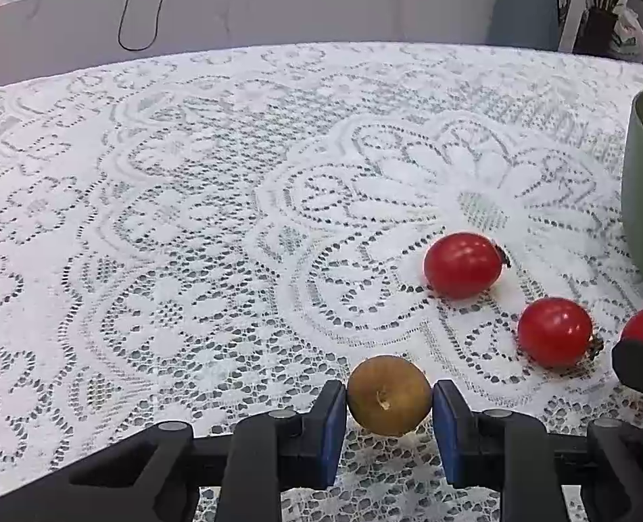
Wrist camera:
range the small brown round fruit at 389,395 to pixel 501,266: 4.3 inches
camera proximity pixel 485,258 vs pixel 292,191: Pixel 485,258
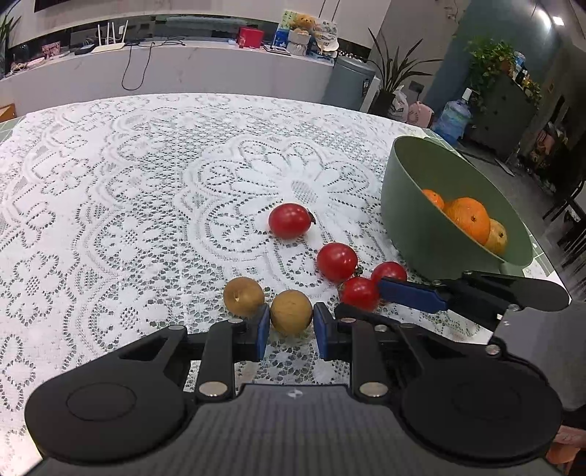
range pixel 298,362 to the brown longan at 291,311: 2.0 inches
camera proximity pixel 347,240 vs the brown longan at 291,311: The brown longan at 291,311
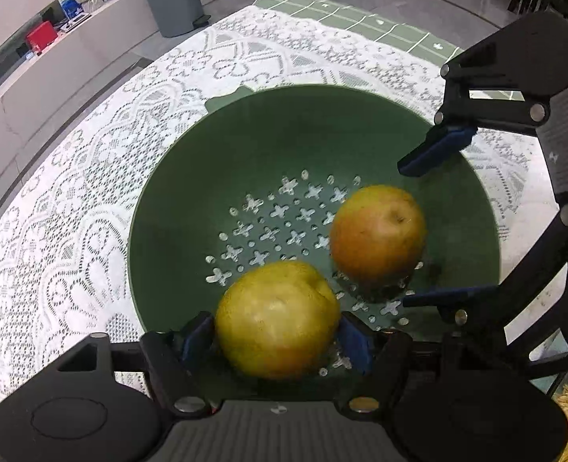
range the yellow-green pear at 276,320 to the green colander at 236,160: 5.0 inches
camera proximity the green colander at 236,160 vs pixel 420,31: The green colander at 236,160
